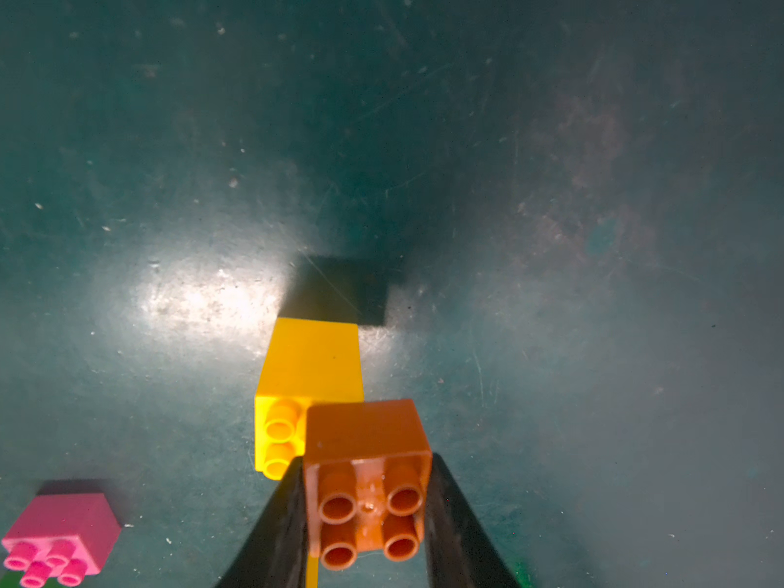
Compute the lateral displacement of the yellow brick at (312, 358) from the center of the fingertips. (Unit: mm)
left by 15 millimeters

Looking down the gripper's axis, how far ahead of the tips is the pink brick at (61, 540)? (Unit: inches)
0.9 inches

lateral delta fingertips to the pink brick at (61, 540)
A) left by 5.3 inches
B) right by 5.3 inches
A

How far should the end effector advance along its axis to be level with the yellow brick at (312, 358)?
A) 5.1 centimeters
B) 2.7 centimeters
B

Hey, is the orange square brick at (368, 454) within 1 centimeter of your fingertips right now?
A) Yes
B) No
B

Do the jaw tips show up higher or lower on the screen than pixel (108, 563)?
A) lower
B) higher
B

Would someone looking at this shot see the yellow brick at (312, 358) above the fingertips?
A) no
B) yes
B

